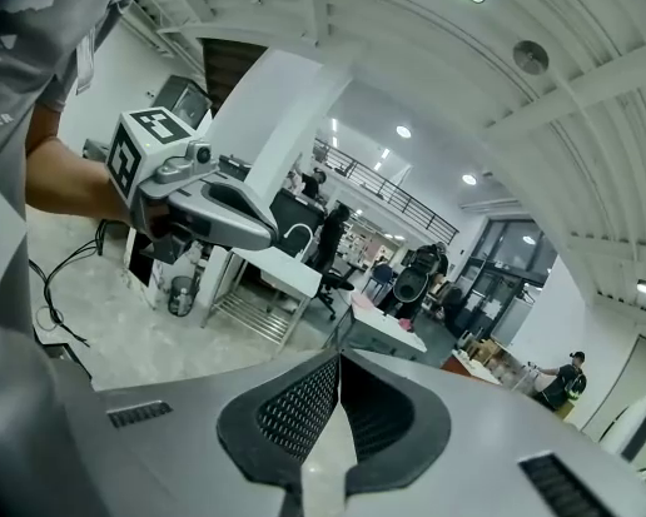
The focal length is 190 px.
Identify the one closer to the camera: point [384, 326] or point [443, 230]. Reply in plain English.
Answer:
Point [384, 326], it seems.
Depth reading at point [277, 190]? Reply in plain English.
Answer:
Approximately 1.63 m.
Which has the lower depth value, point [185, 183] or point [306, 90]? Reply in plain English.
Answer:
Closer: point [185, 183]
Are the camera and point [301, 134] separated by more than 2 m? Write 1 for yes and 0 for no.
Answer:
0
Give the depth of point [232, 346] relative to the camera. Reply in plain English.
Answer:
Point [232, 346] sits about 1.44 m away.
